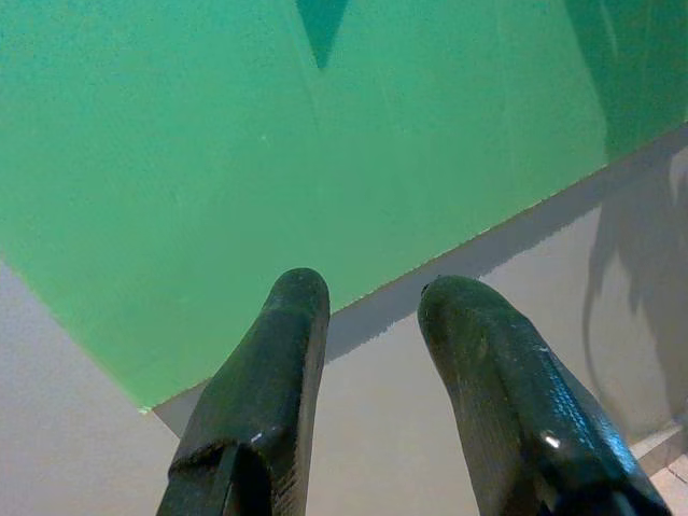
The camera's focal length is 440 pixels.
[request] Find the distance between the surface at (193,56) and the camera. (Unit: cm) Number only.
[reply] 20.0
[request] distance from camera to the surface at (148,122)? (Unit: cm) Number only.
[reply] 20.3
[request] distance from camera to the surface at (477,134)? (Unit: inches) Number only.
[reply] 11.1
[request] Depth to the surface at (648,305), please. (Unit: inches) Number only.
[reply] 19.9
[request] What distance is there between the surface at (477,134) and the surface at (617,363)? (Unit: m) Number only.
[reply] 0.414
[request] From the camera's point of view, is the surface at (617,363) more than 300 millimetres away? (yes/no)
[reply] Yes.
